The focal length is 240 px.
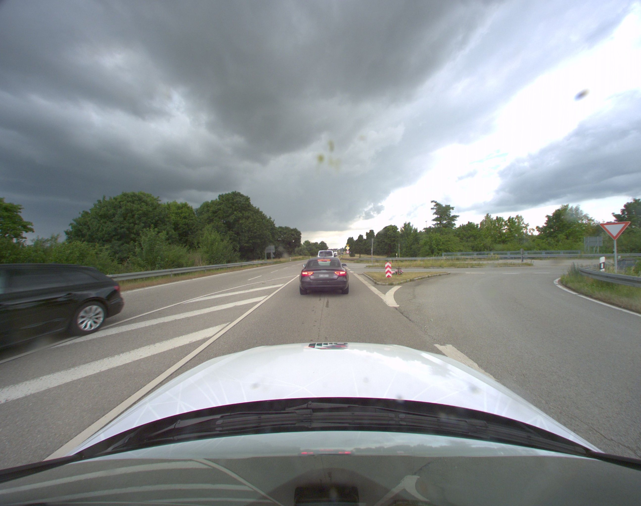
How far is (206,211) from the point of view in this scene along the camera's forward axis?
41.6 meters

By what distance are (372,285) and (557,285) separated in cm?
837

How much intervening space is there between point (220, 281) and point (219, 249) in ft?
42.9

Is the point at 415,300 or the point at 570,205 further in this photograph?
the point at 570,205

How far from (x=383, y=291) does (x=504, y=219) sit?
53.2 m

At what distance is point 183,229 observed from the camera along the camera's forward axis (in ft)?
128

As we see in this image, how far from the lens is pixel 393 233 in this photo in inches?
2487

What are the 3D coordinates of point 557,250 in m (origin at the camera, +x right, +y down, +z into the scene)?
(32.51, -0.20, 33.62)

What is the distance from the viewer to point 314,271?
8213 millimetres

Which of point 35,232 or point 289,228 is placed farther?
point 289,228

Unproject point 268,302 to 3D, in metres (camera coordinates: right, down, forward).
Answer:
(-1.80, 1.60, 7.60)

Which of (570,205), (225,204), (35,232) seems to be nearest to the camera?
(35,232)

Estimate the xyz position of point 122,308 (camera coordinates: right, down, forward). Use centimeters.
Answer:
(-465, 129, 549)

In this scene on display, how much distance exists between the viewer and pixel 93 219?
27.0 meters

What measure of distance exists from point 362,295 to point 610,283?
8.99m

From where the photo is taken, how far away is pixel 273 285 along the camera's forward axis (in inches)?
458

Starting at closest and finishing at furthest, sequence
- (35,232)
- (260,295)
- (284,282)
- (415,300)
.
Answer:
(415,300)
(260,295)
(284,282)
(35,232)

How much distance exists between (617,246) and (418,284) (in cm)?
4268

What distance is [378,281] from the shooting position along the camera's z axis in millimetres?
11673

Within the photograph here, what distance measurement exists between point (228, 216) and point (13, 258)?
2962cm

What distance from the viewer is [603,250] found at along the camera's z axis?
33.1m

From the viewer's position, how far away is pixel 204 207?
41.9 meters

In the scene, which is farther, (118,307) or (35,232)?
(35,232)
